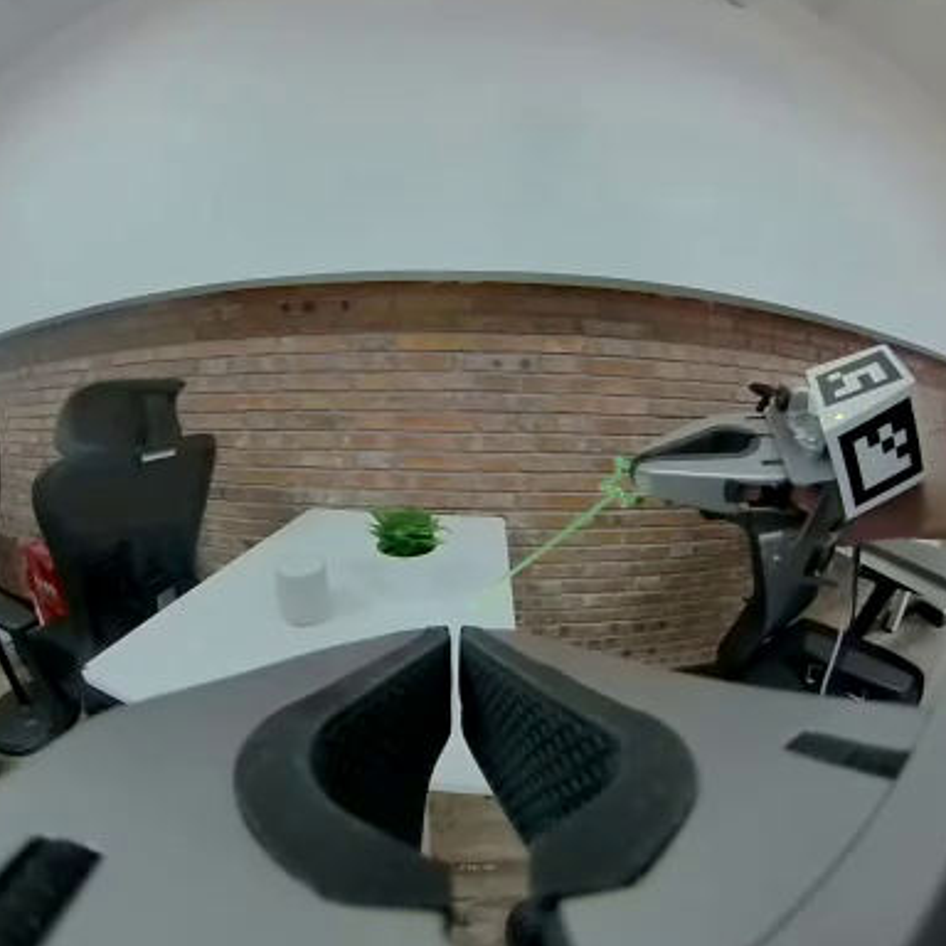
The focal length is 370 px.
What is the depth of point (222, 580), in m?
0.670
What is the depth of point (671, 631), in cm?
117.2
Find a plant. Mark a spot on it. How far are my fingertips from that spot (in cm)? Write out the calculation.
Where the fingertips would meet: pixel (474, 612), depth ≈ 11.0 cm
Plant: pixel (407, 533), depth ≈ 63.3 cm
Ahead = object depth - fingertip depth = 63.3 - 11.0 = 52.3 cm
Right of the fingertips ≈ -7.9 cm
Down from the fingertips ≈ 10.5 cm
Distance = √(ahead² + right² + down²) = √(52.3² + (-7.9)² + 10.5²) = 53.9 cm
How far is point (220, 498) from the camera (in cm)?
116.0
